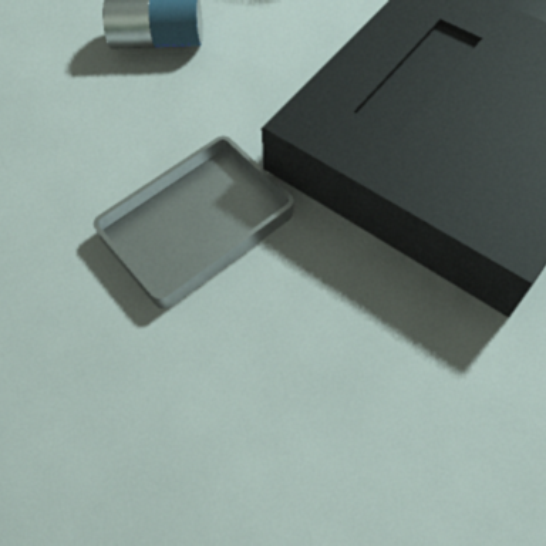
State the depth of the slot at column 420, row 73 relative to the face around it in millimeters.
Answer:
4
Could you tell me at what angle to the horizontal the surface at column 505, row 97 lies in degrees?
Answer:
0
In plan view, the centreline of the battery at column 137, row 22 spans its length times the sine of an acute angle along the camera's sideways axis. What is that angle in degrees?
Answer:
88
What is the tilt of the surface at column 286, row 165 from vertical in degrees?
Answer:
0
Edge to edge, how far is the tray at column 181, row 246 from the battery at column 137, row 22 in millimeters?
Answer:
67
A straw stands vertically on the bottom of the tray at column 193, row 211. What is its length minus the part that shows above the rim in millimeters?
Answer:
8
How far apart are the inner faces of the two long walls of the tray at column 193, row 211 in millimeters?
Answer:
50
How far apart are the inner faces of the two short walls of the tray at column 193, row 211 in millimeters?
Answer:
74
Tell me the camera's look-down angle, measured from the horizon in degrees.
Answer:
61
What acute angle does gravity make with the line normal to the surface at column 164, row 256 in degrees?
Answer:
0
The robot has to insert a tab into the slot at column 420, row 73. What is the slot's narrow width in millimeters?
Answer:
23
